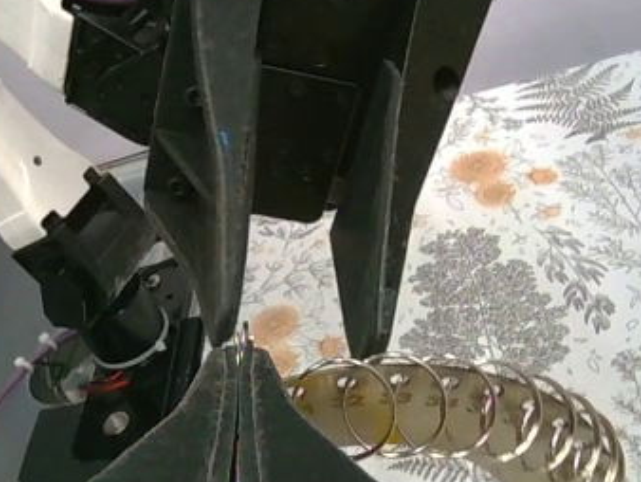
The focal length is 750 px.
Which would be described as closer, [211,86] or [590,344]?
[211,86]

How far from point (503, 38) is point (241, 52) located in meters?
0.619

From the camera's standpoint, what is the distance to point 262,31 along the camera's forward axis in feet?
0.703

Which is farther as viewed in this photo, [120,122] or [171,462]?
[120,122]

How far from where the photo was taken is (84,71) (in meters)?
0.337

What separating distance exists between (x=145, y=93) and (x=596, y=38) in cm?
56.6

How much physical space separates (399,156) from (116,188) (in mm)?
340

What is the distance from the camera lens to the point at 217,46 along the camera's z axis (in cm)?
19.0

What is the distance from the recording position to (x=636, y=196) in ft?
1.822

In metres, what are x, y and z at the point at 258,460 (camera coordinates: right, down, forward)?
(-0.007, 0.026, 0.087)

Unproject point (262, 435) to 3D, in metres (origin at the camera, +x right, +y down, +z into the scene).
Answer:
(-0.008, 0.025, 0.095)

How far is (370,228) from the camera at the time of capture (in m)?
0.198

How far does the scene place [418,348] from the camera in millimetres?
502

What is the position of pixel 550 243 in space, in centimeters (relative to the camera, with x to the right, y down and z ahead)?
(16.1, 0.2, 54.4)

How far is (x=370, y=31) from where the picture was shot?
21.9 cm

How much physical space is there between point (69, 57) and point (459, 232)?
339mm

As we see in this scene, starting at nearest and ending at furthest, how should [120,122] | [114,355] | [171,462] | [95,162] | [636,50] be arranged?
[171,462], [120,122], [114,355], [636,50], [95,162]

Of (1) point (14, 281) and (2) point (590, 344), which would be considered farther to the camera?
(1) point (14, 281)

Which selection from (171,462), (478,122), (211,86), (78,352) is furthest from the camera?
(478,122)

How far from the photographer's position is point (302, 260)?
606 millimetres

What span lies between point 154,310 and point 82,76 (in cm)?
25.1

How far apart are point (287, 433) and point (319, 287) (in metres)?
0.480

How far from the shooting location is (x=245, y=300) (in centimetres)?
58.9
